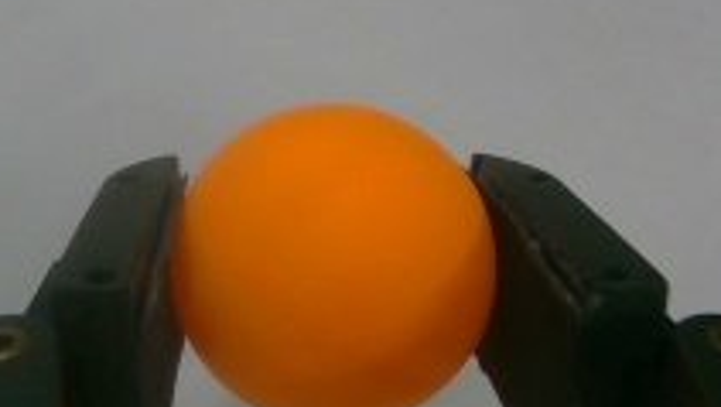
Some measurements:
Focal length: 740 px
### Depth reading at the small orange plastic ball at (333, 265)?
Approximately 6.9cm

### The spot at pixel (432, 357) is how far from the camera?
Approximately 7.7cm

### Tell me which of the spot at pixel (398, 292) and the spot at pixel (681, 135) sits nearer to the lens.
The spot at pixel (398, 292)

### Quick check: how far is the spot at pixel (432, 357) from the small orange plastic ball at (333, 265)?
Approximately 1.6cm

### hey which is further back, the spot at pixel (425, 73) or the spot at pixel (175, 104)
The spot at pixel (425, 73)

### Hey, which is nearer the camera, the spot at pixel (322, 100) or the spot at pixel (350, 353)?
The spot at pixel (350, 353)

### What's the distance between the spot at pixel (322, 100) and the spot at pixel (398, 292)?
Approximately 14.7cm

